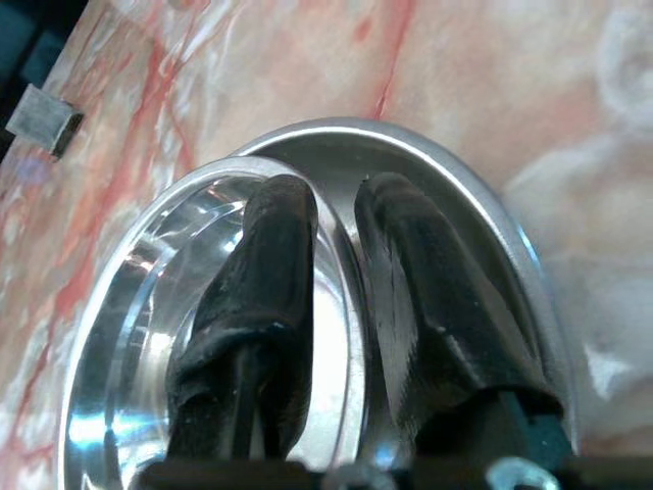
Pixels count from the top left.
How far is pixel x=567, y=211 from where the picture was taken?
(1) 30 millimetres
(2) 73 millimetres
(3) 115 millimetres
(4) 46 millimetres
3
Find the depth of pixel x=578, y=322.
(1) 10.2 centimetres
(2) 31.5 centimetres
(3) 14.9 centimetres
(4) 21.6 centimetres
1
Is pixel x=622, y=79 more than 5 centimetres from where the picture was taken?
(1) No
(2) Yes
2
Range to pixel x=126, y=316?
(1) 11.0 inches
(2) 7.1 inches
2
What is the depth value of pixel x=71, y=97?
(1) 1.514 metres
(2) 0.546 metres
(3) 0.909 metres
2
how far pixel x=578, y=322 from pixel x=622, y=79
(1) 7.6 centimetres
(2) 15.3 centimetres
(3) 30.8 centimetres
1
